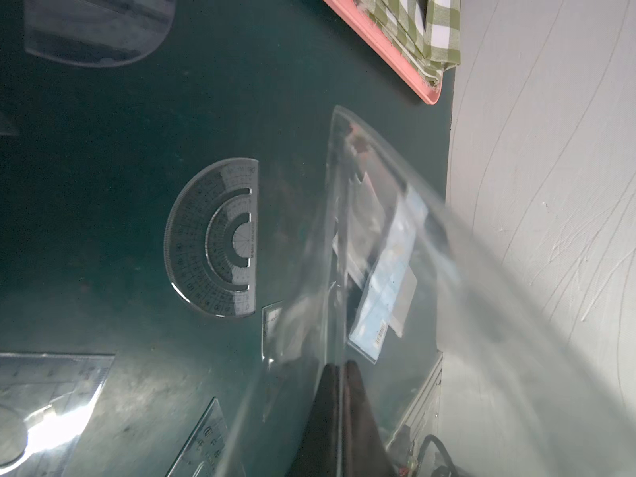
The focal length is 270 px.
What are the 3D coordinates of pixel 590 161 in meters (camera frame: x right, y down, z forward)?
(0.430, -0.113, 0.385)

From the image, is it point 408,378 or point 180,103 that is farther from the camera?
point 408,378

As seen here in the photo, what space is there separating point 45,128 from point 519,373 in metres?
0.709

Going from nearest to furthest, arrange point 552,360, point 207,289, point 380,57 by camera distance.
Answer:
point 207,289, point 380,57, point 552,360

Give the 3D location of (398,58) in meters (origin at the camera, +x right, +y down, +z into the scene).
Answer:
(0.085, -0.179, 0.271)

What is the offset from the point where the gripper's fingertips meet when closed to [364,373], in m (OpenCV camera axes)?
(0.050, 0.103, 0.223)

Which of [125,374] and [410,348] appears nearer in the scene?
[125,374]

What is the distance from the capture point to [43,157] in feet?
0.354

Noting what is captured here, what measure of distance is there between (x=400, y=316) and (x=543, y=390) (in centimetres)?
37.0

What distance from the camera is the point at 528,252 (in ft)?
1.515

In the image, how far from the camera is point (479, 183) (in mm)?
493

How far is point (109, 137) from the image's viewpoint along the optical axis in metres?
0.121

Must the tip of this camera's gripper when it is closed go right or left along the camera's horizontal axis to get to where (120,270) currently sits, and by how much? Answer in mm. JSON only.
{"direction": "left", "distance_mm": 98}

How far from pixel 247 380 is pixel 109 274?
112mm

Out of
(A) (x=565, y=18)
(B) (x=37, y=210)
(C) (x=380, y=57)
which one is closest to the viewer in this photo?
(B) (x=37, y=210)

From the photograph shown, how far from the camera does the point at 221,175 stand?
0.160 meters

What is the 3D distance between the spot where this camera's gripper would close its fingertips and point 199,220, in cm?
10.9

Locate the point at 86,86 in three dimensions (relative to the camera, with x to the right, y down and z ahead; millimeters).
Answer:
(-93, -58, 113)

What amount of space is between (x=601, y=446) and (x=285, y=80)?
0.731 metres

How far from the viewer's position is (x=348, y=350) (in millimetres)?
279

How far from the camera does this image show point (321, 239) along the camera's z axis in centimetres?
23.5

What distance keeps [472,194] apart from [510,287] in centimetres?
18.3

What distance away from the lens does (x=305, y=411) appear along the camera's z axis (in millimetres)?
249

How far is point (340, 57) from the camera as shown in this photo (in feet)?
0.725

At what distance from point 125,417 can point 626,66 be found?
656mm

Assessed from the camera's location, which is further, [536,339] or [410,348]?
[536,339]

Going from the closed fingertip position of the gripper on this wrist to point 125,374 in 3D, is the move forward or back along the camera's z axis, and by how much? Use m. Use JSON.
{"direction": "forward", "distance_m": 0.042}
